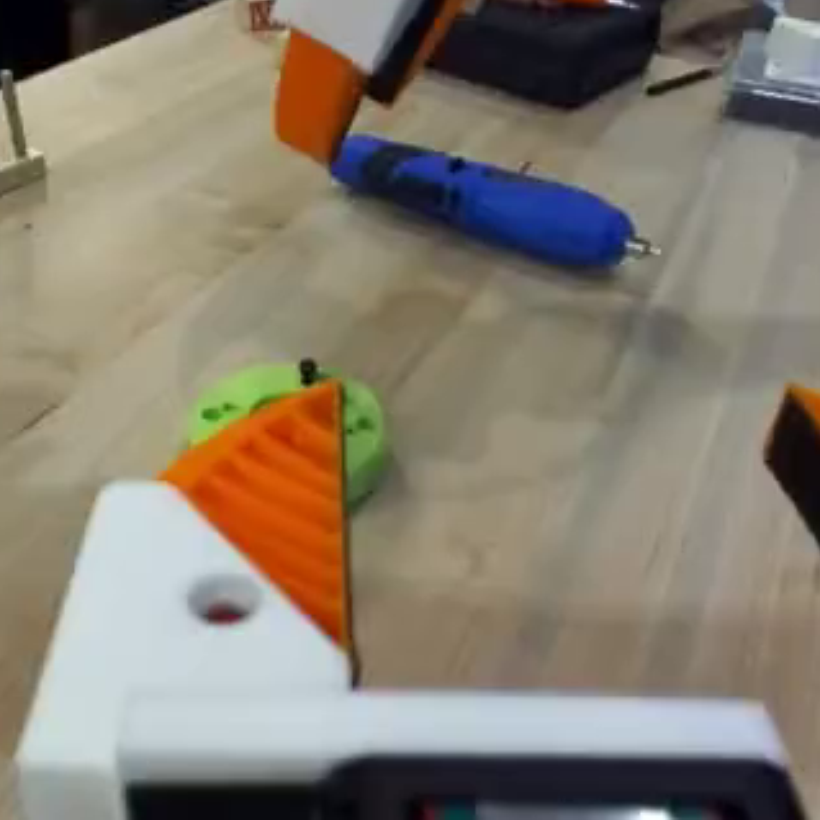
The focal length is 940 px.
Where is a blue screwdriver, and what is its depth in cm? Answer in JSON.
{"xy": [533, 214], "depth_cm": 55.9}
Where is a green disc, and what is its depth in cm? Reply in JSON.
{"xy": [366, 433], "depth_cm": 40.9}
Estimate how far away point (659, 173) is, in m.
0.702
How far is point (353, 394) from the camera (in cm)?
43.2
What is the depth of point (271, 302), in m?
0.528
